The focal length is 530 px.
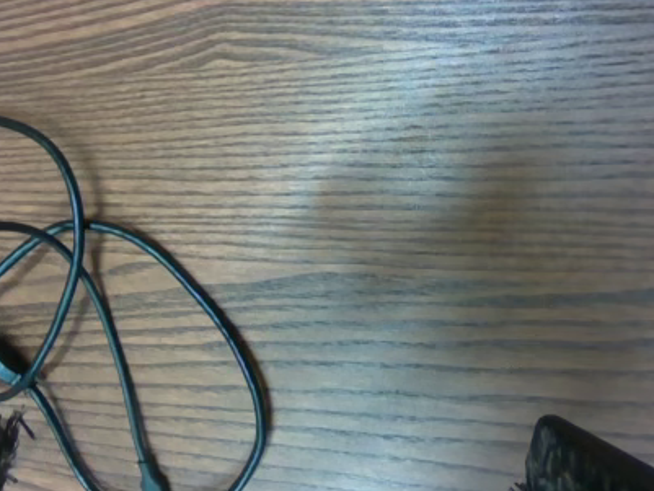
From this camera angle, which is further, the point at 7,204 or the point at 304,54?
the point at 7,204

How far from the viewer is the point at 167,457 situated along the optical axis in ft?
0.80

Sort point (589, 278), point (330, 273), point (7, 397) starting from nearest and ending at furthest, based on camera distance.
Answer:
point (589, 278) → point (330, 273) → point (7, 397)

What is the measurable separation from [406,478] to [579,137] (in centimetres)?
14.1

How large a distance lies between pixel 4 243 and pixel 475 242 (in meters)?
0.22

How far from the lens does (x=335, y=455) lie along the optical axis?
0.22 metres

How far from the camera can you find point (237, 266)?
214mm

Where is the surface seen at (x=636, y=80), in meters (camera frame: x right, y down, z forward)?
(0.093, -0.050, 0.168)

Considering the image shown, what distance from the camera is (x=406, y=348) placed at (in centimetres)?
20.3

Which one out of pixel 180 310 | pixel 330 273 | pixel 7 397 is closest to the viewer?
pixel 330 273

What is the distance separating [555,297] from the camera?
7.32 inches

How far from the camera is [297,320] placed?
0.695 ft

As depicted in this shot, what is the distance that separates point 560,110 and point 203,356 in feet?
0.54

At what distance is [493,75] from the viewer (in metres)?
0.18

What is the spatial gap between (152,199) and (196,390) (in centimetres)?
8.7

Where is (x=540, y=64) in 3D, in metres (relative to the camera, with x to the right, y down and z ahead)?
(0.067, -0.057, 0.174)

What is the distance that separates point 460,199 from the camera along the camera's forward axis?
0.615 feet

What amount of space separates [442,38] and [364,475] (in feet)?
0.55

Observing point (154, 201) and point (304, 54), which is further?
point (154, 201)

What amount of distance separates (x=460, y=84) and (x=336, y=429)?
14.0 cm

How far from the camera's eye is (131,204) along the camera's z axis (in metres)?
0.22

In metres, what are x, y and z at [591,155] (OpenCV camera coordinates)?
(0.083, -0.028, 0.175)

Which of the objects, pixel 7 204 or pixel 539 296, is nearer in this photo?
pixel 539 296
